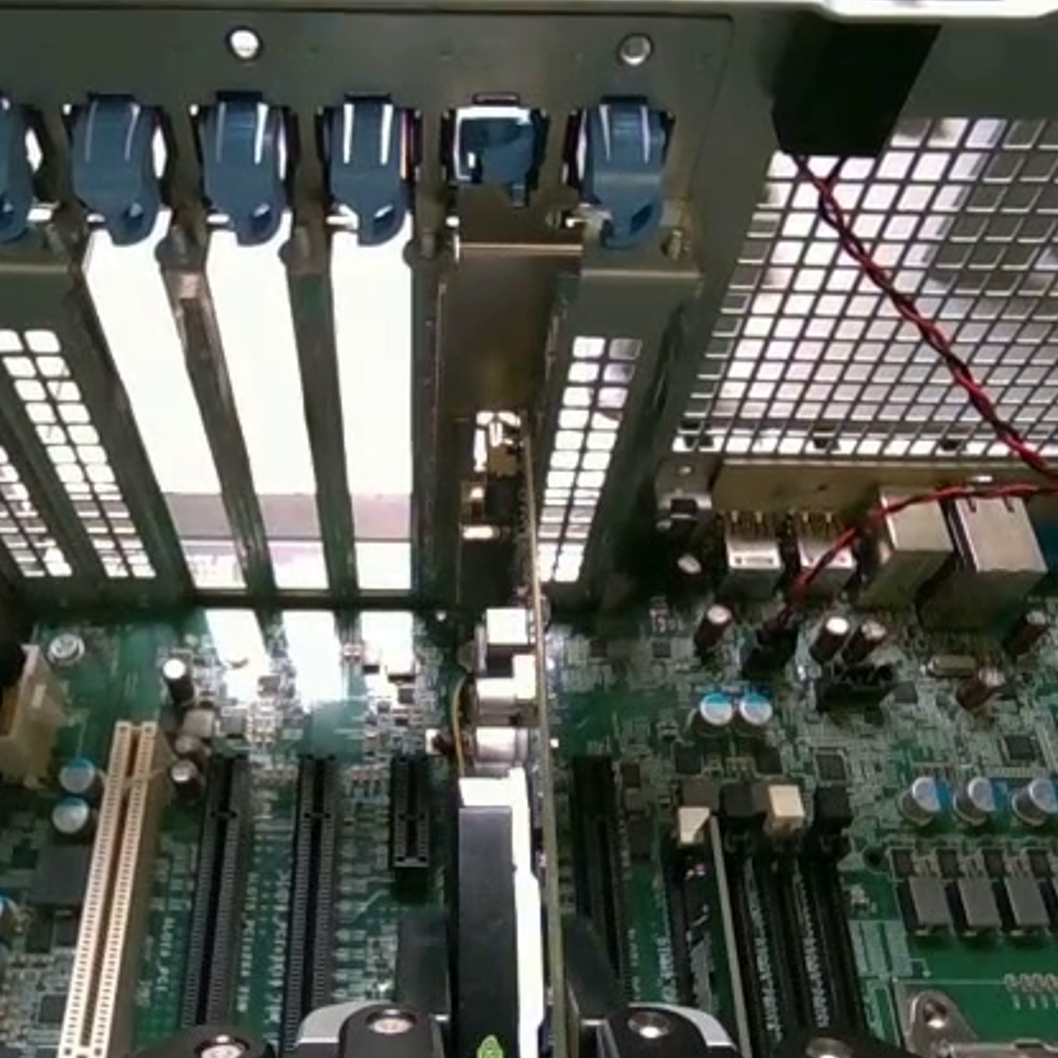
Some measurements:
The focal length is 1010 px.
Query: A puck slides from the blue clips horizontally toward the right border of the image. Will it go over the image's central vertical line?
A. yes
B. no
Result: A
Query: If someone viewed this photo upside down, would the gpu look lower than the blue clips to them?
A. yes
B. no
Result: B
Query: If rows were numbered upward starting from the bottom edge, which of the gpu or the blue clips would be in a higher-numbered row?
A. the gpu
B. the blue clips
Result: B
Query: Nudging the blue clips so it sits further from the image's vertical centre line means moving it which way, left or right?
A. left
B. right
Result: A
